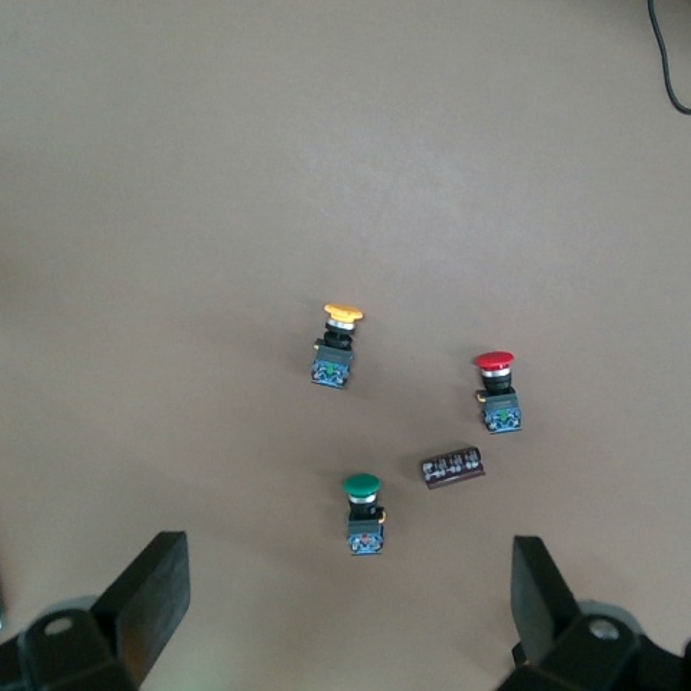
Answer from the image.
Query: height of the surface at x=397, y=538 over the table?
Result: 0.0 inches
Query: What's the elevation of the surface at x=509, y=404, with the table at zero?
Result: 1.2 inches
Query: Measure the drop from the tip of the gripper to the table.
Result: 16.6 inches
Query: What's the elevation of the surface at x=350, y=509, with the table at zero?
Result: 0.9 inches
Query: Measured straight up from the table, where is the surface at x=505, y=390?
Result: 0.8 inches
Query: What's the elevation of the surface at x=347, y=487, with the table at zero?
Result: 1.0 inches
